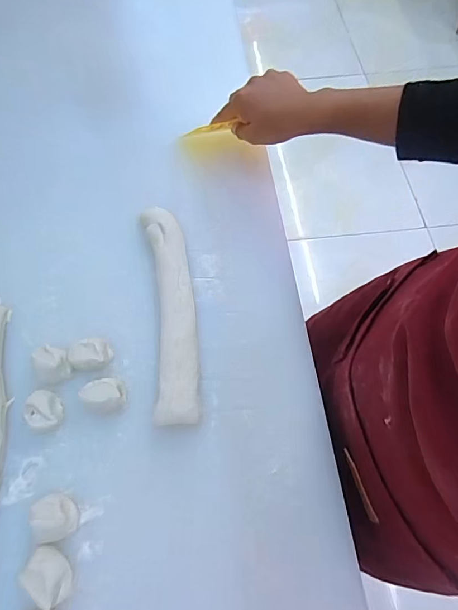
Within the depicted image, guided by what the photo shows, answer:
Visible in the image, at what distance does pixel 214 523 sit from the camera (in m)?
0.385

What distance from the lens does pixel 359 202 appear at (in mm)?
1382

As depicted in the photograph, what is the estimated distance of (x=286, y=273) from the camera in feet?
1.582

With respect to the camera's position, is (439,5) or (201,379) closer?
(201,379)

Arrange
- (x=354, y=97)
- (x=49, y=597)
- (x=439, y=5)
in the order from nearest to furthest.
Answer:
(x=49, y=597) → (x=354, y=97) → (x=439, y=5)

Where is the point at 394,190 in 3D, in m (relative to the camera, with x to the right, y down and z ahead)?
(0.538, -0.382, 1.373)

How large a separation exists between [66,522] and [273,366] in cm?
24.2

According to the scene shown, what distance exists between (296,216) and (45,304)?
3.520 ft

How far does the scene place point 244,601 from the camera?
0.365 meters

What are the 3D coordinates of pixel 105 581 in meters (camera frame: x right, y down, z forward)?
(-0.109, 0.240, 0.357)

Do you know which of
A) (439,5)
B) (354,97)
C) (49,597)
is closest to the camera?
(49,597)

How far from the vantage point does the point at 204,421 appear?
0.411 meters

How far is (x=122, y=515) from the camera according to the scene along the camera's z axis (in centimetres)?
37.8

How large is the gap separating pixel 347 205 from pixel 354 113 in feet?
3.318

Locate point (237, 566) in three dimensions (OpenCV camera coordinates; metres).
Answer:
(0.006, 0.232, 0.375)

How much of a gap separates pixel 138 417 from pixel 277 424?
5.49 inches

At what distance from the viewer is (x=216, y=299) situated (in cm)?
45.7

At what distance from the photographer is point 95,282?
0.450m

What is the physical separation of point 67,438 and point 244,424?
0.175 m

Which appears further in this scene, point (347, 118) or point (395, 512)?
point (347, 118)

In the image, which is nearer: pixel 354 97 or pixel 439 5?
pixel 354 97

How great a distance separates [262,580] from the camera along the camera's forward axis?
0.372 metres

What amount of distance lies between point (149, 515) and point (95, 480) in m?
0.061
